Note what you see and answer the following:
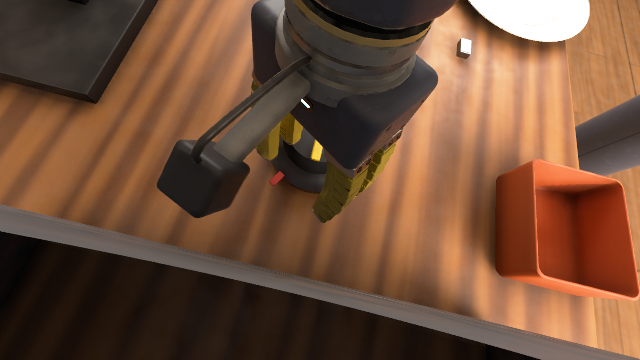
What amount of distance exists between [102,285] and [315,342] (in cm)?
22.0

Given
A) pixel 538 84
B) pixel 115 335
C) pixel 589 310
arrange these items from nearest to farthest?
pixel 115 335 → pixel 589 310 → pixel 538 84

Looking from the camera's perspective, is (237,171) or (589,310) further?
(589,310)

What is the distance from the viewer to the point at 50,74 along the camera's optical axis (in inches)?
12.41

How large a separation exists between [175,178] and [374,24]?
0.091 meters

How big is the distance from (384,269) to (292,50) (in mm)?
260

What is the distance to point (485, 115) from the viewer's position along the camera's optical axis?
1.289 ft

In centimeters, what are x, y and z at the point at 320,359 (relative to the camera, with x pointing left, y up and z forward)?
(-0.1, -17.9, 27.4)

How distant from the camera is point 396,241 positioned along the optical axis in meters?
0.320

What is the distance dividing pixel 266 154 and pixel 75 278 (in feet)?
0.744

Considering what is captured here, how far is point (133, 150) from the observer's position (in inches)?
12.55

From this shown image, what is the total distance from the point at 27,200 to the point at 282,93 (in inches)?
13.50

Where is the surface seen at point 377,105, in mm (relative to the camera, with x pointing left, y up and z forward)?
(-25, 32, 119)

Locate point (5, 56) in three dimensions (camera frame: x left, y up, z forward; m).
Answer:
(0.362, 0.142, 0.316)

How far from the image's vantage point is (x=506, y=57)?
0.434 meters

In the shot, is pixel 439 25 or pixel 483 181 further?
pixel 439 25

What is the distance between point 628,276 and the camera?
282mm

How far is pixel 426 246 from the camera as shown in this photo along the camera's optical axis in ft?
1.058

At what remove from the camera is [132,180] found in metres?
0.308

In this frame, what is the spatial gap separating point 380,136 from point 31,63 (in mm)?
423

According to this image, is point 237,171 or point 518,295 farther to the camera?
point 518,295

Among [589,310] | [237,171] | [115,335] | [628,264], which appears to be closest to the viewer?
[237,171]

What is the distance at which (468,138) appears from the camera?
377mm
